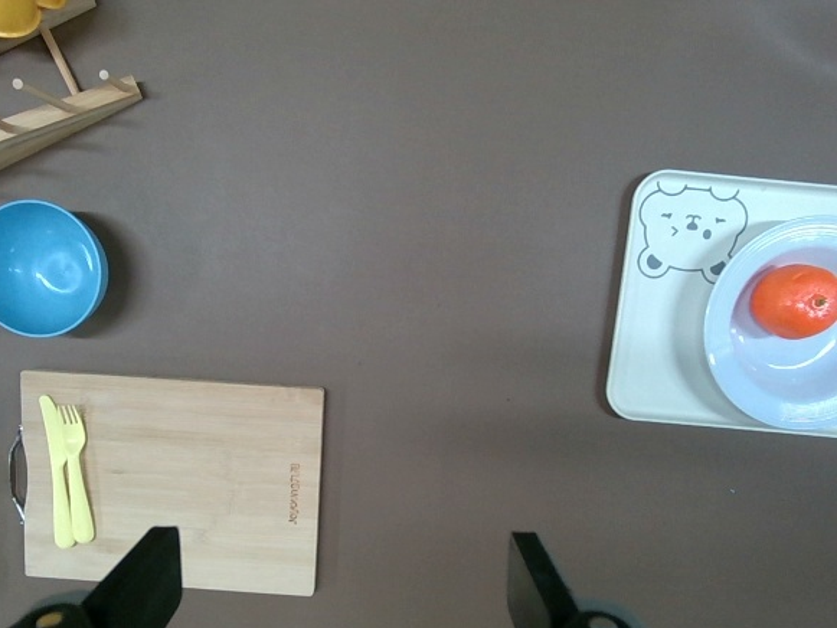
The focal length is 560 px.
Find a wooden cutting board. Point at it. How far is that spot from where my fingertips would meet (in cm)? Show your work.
Where the fingertips would meet: at (345, 563), depth ≈ 16.4 cm
Wooden cutting board: at (213, 460), depth ≈ 61.0 cm
Forward = object depth − fingertip depth = 61.0 − 16.4 = 44.6 cm
Right of the fingertips ≈ -17.2 cm
Down from the fingertips ≈ 5.6 cm
Total distance = √(forward² + right² + down²) = √(44.6² + (-17.2)² + 5.6²) = 48.1 cm
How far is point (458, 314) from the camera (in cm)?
60.1
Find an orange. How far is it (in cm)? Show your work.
Location: (794, 301)
Edge pixels: (793, 265), (793, 339)
Size in pixels = 339 − 265 = 74 px
True size ≈ 7.4 cm
Distance = focal length × true size ÷ size in pixels = 560 × 7.4 ÷ 74 = 56.0 cm
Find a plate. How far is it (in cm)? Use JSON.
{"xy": [781, 380], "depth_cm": 60.3}
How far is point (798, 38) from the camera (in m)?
0.567
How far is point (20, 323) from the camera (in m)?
0.566
